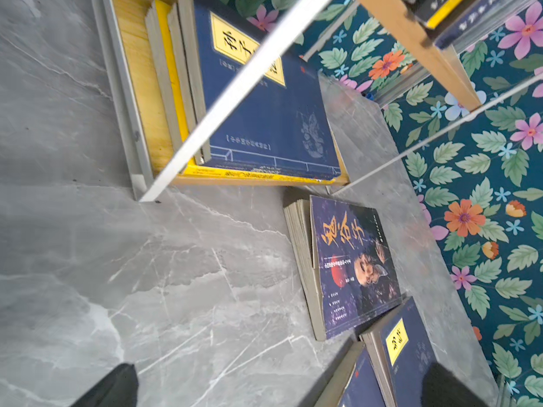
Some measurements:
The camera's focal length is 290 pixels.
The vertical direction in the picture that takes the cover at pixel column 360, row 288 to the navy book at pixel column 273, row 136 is up.
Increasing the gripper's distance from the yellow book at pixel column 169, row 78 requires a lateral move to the right.
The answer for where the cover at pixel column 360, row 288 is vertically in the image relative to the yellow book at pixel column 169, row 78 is down.
